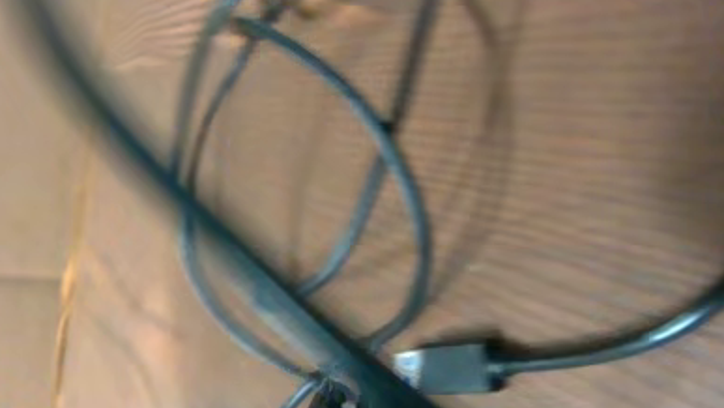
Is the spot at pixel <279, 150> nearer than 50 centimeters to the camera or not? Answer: yes
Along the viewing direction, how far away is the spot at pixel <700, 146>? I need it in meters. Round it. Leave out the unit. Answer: 0.13
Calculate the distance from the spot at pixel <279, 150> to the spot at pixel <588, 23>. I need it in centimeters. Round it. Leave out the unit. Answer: 17
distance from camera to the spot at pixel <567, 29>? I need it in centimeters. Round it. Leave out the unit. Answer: 16
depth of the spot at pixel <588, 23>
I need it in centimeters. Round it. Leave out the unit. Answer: 15
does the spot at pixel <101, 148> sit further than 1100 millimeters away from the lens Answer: no
